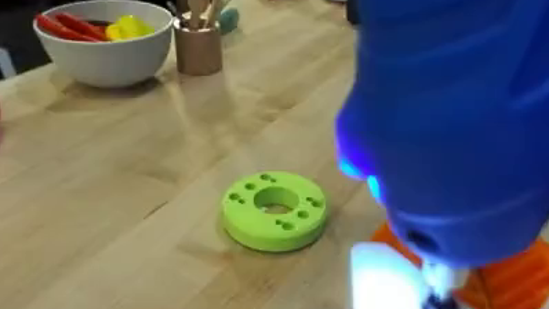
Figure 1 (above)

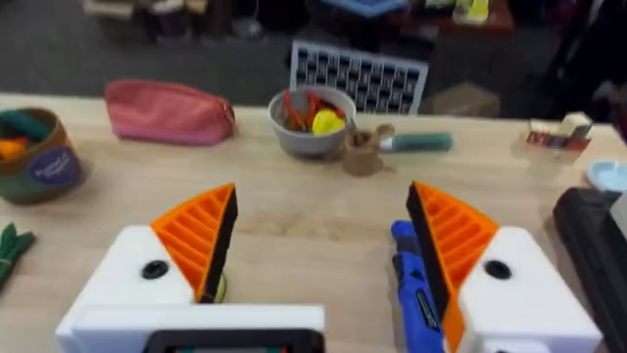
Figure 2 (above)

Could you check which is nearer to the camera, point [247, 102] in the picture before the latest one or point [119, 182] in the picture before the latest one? point [119, 182] in the picture before the latest one
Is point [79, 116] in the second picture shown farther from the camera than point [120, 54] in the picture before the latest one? yes
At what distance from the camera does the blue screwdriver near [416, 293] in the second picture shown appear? roughly 40.5cm
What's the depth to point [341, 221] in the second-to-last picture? roughly 43.1cm
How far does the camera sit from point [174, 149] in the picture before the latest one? roughly 52.2cm
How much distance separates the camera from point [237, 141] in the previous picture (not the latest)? roughly 53.7cm
